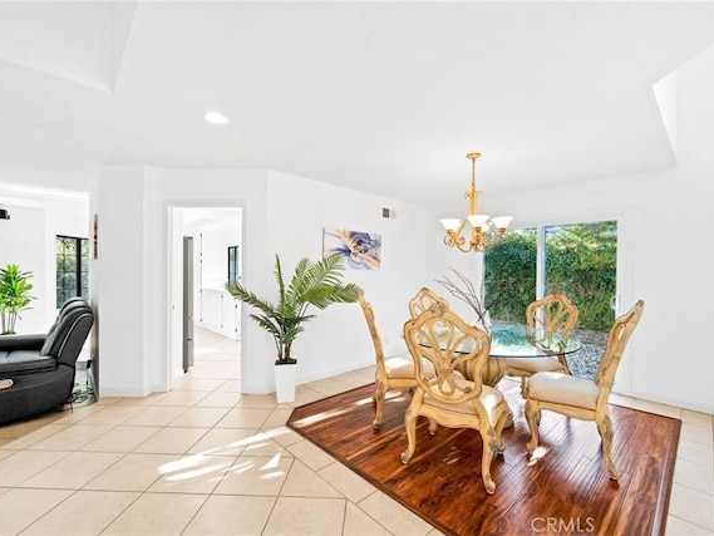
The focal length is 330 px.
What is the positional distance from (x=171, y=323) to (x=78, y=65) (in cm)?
244

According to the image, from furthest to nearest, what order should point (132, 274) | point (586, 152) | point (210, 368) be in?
point (210, 368), point (132, 274), point (586, 152)

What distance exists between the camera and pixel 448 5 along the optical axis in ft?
4.28

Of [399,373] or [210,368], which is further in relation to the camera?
[210,368]

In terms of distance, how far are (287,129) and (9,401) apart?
3117 mm

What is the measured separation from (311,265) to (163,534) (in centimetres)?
264

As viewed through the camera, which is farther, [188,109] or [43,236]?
[43,236]

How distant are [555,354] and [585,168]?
2.09 m

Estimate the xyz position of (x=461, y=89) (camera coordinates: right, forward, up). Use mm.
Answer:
(610, 1898, 1039)

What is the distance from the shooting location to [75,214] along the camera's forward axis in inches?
229

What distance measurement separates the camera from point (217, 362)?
15.5 ft

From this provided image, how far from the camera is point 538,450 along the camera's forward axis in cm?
231

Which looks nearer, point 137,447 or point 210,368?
point 137,447

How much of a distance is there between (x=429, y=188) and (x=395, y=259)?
1193 mm

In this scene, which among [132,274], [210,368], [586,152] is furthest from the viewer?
[210,368]

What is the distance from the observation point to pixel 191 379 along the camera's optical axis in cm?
394

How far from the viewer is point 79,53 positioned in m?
1.88

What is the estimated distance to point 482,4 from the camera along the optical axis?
129 cm

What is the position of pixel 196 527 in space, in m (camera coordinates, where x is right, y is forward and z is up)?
(-0.80, 1.65, -1.29)

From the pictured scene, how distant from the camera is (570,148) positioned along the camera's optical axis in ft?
9.08

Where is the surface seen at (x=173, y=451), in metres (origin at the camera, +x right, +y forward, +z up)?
(-1.29, 2.35, -1.29)

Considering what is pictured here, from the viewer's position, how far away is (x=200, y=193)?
3.52 metres

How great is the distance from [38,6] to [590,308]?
5.14 m
